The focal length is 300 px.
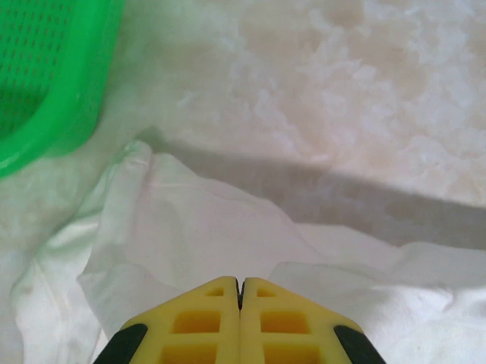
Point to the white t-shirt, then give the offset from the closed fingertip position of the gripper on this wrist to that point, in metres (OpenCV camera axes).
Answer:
[198, 243], offset (-0.030, 0.009, 0.128)

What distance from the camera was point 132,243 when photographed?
0.211 m

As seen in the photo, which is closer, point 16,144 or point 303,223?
point 16,144

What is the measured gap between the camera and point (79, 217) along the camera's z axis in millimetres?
216

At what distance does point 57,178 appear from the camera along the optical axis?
0.226 metres

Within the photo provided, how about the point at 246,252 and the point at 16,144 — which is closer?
the point at 16,144

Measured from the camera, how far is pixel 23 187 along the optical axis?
22.3cm

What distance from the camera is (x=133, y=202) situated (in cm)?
20.9

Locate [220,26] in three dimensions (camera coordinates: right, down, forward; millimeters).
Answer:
(-15, -134, 251)

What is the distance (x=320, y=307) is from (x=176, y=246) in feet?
0.536

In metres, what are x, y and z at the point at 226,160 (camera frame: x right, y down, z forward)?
(-0.009, -0.019, 0.235)

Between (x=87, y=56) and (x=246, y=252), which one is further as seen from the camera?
(x=246, y=252)

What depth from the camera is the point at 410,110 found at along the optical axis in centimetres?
24.9

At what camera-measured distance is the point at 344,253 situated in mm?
228

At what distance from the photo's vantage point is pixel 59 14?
0.242 m

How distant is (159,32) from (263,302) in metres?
0.244

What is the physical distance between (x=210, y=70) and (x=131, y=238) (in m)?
0.146

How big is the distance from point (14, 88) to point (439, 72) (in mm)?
350
